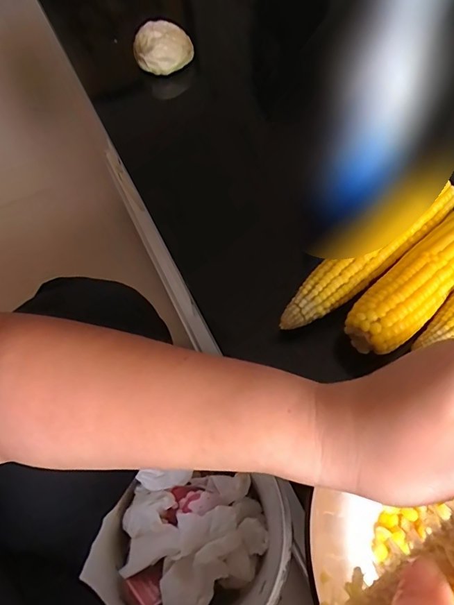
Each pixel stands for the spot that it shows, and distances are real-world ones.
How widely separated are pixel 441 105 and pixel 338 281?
1.589 meters

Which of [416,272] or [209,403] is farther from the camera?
[416,272]

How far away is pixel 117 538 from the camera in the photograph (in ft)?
2.007

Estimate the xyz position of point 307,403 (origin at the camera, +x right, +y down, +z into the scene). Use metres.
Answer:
(0.035, 0.045, 0.178)

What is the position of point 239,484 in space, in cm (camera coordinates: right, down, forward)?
(1.9, 28.3, 62.5)

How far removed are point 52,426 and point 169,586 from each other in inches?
17.48

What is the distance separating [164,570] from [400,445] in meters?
0.531

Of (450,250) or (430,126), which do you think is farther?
(430,126)

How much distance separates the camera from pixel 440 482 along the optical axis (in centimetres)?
14.7

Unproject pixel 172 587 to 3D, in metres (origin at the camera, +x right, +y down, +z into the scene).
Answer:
(-0.071, 0.372, 0.527)

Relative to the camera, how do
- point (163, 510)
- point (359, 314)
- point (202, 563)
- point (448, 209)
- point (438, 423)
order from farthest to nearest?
1. point (163, 510)
2. point (202, 563)
3. point (448, 209)
4. point (359, 314)
5. point (438, 423)

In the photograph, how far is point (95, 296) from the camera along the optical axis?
0.365m

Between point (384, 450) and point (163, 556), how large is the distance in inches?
20.71

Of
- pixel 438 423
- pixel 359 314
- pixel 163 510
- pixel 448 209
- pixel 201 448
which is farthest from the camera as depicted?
pixel 163 510

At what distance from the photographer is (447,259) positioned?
12.34 inches

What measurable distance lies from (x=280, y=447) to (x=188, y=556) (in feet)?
1.582

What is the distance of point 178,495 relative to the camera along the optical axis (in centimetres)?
63.4

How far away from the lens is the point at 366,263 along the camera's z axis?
324mm

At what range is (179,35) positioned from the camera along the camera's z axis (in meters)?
0.521

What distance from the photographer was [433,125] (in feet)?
5.174

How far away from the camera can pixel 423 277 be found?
0.304m

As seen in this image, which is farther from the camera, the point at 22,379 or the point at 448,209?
the point at 448,209
